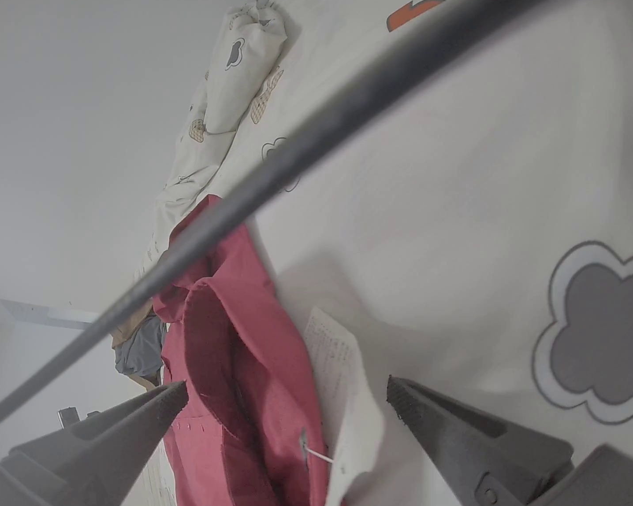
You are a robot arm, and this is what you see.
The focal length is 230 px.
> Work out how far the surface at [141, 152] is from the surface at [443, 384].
Just about 1.212 m.
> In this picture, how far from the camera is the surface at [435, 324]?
It's 0.076 m away.
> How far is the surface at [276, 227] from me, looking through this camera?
0.172 m or so.
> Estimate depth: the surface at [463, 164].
That's 0.077 m.
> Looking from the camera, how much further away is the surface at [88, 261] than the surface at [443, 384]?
Just about 1.106 m.
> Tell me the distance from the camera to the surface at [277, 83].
0.239 m.
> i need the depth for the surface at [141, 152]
0.806 m, roughly.
